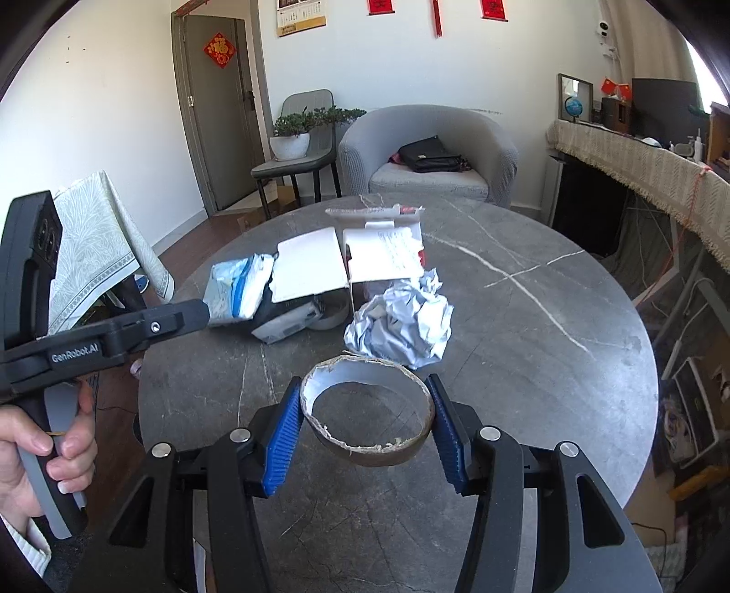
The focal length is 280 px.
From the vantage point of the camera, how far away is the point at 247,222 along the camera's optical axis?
1.691 meters

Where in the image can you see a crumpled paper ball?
(401, 326)

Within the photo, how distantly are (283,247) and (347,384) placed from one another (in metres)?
0.123

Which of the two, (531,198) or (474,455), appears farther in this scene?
(531,198)

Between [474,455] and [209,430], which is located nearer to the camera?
[474,455]

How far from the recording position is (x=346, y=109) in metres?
1.346

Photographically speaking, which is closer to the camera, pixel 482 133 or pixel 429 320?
pixel 429 320

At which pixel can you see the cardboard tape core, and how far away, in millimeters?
(367,413), 148 millimeters

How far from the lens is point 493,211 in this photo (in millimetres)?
351

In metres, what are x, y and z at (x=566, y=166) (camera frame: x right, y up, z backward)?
(1.005, 0.699, -0.986)

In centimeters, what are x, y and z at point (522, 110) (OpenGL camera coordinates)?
(87.6, 109.4, -107.5)

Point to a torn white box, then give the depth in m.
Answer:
(360,255), 0.190 m

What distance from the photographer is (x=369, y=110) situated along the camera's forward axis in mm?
1326

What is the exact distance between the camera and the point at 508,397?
0.469 ft

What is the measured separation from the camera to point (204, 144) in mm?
1801

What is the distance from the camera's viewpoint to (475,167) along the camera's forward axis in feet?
3.551

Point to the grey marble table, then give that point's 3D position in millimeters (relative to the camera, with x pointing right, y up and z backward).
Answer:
(547, 365), at (122, -38, -155)

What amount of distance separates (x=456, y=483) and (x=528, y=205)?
5.932 feet

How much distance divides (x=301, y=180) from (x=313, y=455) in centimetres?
187.6

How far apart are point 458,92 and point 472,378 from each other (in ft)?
5.326

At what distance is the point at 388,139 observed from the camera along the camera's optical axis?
121.5 cm
